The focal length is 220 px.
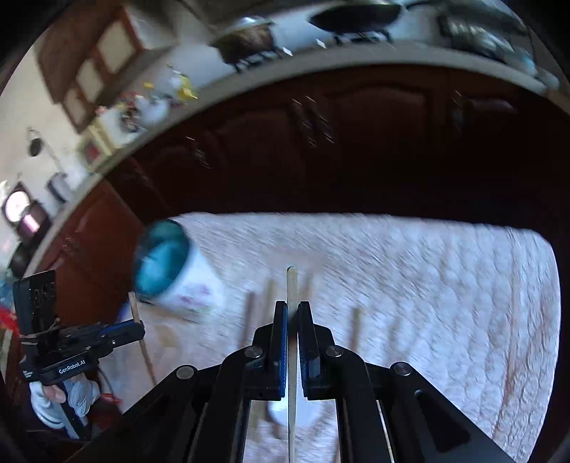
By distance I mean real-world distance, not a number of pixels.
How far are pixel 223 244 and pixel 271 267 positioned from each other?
102 millimetres

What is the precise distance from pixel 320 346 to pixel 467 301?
0.230m

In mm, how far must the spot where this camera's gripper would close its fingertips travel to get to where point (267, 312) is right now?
176

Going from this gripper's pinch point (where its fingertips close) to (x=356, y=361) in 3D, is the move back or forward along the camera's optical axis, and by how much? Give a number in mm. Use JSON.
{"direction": "back", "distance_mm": 57}

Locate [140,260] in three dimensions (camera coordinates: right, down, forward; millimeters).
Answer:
(-224, 12, 284)

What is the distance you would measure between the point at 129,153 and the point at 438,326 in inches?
43.18

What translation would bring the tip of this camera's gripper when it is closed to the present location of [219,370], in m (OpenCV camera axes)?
(-0.025, 0.006, -0.061)

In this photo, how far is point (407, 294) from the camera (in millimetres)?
236

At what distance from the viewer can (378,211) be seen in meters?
0.693

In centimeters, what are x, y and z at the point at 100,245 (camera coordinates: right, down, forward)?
(-101.5, -4.3, 87.5)

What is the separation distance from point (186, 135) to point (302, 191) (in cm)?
44.6

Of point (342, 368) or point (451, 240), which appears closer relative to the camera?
point (342, 368)

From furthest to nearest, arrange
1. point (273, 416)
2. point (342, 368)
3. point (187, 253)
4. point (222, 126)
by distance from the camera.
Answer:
1. point (222, 126)
2. point (187, 253)
3. point (273, 416)
4. point (342, 368)

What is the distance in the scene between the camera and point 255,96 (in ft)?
1.547

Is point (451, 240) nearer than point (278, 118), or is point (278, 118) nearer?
point (451, 240)

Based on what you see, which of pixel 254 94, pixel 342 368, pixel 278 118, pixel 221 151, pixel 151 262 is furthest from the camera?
pixel 221 151

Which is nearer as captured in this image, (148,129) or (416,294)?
(416,294)

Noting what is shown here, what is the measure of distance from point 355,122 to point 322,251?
404mm

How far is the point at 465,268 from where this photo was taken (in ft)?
0.662

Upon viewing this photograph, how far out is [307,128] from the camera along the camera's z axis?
52.4 centimetres

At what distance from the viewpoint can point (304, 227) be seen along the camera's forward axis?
308 millimetres

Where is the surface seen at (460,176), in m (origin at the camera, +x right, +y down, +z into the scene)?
(0.522, -0.231, 0.477)

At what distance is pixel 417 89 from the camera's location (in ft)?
1.133

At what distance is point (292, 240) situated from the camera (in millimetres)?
313

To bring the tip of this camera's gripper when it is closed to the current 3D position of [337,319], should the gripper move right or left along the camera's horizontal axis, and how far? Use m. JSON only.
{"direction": "right", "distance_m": 0.061}

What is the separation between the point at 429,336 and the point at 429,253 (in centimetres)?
10.0

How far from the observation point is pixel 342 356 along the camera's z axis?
0.076 metres
